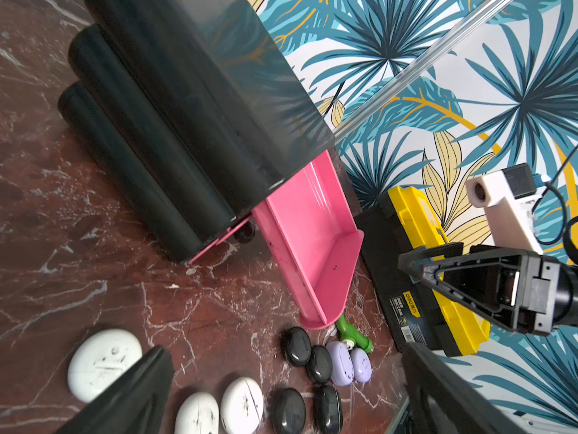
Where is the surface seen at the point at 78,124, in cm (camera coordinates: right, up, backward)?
(-20.7, 8.6, -23.6)

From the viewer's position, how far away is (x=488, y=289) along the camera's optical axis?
8.89 inches

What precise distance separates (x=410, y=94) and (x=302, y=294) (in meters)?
0.799

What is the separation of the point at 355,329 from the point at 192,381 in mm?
313

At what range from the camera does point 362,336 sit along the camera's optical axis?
1.537 ft

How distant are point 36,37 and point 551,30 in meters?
0.995

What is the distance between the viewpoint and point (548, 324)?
0.678ft

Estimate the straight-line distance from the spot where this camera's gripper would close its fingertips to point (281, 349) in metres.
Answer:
0.280

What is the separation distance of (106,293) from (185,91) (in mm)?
189

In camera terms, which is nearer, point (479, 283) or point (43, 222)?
point (43, 222)

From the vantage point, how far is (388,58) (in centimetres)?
71.1

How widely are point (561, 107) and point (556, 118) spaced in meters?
0.025

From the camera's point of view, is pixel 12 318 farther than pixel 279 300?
No

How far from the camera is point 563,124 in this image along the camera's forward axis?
1.858ft

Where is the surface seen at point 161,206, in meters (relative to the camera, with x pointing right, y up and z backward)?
(-0.130, 0.010, -0.245)

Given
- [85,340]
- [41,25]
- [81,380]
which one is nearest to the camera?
[81,380]

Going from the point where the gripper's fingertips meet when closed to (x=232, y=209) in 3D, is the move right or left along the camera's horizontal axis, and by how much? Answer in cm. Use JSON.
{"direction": "left", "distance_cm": 4.9}

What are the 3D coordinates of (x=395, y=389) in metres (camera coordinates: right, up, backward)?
(0.220, -0.334, -0.507)

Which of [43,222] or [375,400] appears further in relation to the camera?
[375,400]

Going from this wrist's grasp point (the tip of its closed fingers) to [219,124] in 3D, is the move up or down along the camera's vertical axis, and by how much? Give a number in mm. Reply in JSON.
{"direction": "up", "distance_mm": 117}

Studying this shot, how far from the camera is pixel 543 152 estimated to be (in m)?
0.585

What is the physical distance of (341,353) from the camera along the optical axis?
393 mm

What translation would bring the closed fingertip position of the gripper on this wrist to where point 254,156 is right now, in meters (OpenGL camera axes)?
(-0.027, 0.095, -0.096)

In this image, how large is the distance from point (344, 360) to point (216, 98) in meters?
0.391

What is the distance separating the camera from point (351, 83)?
2.445ft

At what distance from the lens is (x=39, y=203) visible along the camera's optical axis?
8.68 inches

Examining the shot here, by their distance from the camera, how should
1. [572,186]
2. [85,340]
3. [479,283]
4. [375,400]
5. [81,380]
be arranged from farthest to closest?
[572,186], [375,400], [479,283], [85,340], [81,380]
